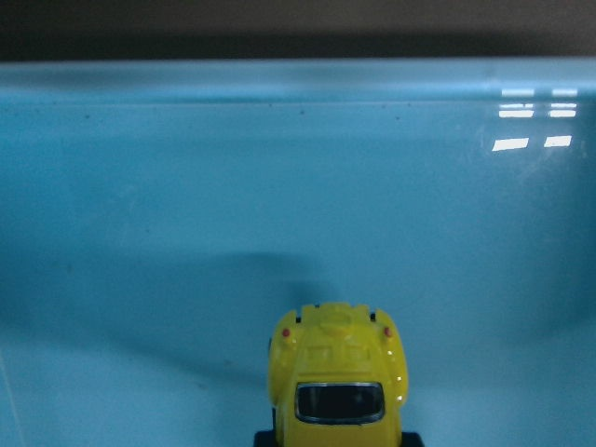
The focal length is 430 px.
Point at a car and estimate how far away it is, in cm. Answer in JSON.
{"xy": [337, 382], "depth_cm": 12.2}
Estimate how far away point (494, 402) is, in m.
0.205
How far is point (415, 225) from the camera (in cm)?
17.7
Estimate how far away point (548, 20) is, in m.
0.154
